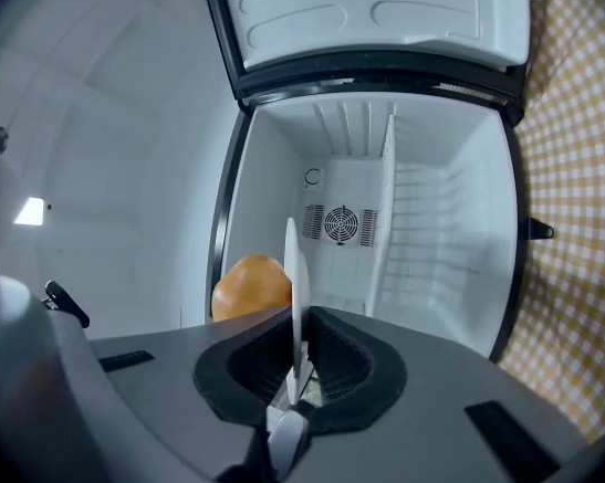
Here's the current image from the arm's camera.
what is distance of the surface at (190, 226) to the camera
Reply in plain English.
Seen from the camera, the surface at (190, 226) lies at a depth of 42.1 inches.
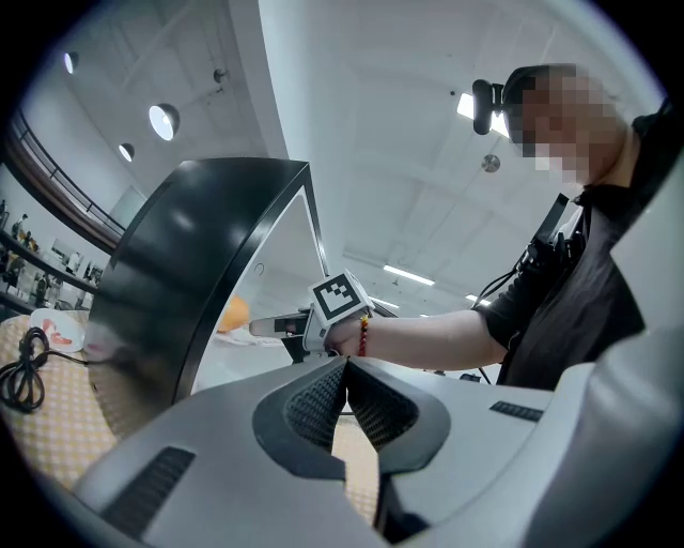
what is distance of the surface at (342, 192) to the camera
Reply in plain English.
Seen from the camera, the surface at (342, 192) lies at a depth of 108.5 inches.
